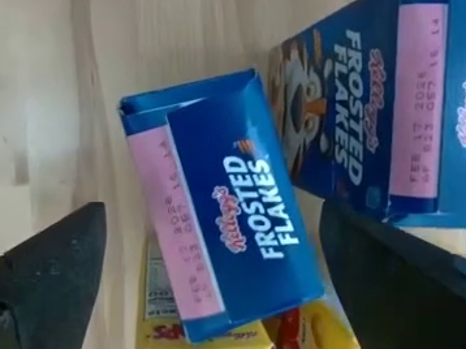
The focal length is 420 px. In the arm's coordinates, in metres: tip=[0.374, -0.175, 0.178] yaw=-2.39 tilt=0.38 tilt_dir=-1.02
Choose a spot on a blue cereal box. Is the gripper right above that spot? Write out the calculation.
Blue cereal box: pixel (240, 257)
Going straight down, the gripper lands at: (221, 221)
Offset right in the image: about 0.006 m
Offset up in the image: about -0.010 m
Image right, in the arm's axes = (cos(yaw), sin(yaw)) = (cos(-2.39), sin(-2.39)) = (-0.731, -0.683)
Image up, in the arm's axes = (-sin(yaw), cos(yaw)) = (0.683, -0.731)
Move = offset right * image right + offset up * image up = 0.006 * (-0.731, -0.683) + (-0.010) * (0.683, -0.731) = (-0.011, 0.003) m
Target = tip + move = (0.374, -0.175) + (-0.011, 0.003) = (0.363, -0.172) m
Distance to move = sqrt((-0.011)^2 + 0.003^2) = 0.011 m
Lined up (within 0.02 m)? 0.011 < 0.02, so yes
